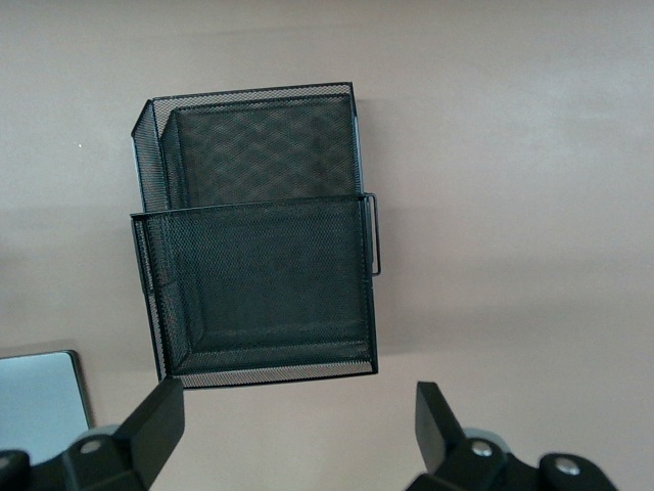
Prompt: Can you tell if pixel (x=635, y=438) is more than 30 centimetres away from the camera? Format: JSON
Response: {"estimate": true}

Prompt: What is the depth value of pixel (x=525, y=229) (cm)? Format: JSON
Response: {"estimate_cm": 56.7}

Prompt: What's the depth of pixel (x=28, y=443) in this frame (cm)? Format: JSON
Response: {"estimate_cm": 61.2}

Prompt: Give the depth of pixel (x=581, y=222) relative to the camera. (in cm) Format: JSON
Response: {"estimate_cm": 56.6}

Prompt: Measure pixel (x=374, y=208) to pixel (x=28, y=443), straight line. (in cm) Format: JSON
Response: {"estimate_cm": 64.6}

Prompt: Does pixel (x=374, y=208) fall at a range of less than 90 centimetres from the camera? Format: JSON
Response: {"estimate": true}

